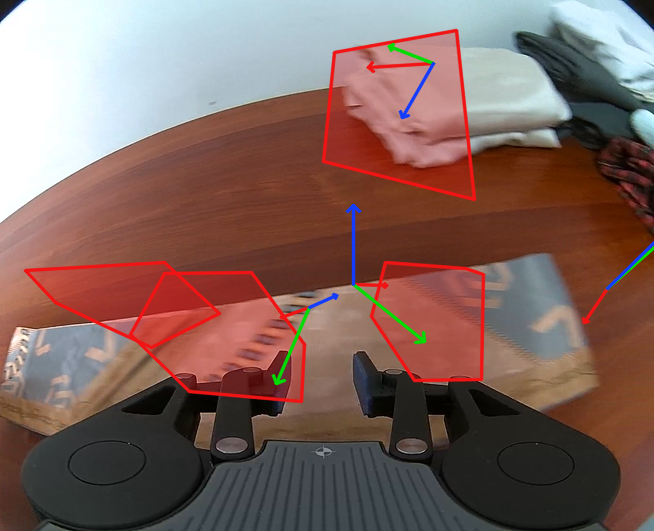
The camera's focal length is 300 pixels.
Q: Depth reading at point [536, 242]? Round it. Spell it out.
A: Twenty-five centimetres.
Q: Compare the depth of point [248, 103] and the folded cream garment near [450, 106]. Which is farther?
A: Point [248, 103].
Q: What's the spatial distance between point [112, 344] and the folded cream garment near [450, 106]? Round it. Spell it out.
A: Forty-three centimetres.
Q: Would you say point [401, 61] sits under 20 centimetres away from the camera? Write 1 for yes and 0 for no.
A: 0
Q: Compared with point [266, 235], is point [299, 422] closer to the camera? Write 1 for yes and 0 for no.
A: 1
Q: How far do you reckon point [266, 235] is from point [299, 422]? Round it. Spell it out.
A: Eighteen centimetres.
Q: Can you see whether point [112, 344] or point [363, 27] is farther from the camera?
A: Point [363, 27].
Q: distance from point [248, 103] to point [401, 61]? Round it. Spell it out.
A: Thirty centimetres.
